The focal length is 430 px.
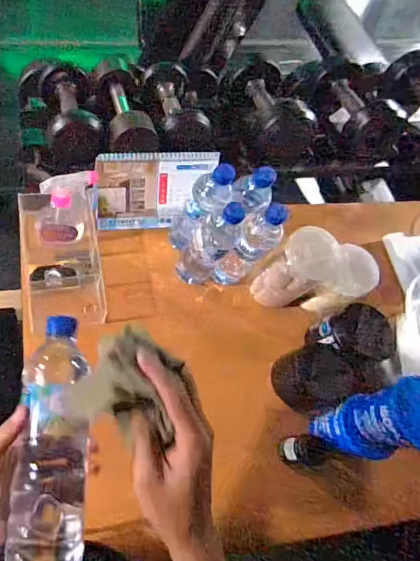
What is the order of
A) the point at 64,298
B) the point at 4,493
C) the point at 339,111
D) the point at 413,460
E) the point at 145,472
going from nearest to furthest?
1. the point at 145,472
2. the point at 4,493
3. the point at 64,298
4. the point at 413,460
5. the point at 339,111

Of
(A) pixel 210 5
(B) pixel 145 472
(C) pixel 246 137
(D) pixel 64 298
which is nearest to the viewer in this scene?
(B) pixel 145 472

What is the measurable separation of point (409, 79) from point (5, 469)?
1.276 meters

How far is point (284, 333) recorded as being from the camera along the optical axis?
2.826 ft

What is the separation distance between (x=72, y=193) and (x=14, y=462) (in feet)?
1.368

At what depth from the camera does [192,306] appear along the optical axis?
0.841 meters

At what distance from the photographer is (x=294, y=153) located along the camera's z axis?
0.976 meters

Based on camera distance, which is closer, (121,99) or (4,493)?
(4,493)

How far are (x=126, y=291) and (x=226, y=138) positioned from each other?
465 mm

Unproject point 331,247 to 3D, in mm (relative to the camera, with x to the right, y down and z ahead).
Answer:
(191, -59, 789)

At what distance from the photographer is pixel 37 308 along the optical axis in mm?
729

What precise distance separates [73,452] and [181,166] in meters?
0.612

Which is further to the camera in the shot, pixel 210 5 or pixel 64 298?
pixel 210 5

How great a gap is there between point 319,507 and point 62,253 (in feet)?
2.002

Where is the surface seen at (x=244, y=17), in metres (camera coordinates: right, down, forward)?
(0.091, -0.801, 1.316)

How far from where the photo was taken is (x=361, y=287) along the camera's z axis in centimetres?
86.2

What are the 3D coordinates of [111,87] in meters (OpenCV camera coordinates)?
(-0.211, -0.407, 0.862)

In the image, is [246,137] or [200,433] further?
[246,137]

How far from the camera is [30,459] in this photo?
1.235ft

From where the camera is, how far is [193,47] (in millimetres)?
1381

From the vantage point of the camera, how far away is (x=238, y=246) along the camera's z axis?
2.415 feet

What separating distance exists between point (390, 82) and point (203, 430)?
118.4 cm

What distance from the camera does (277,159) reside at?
3.237 ft
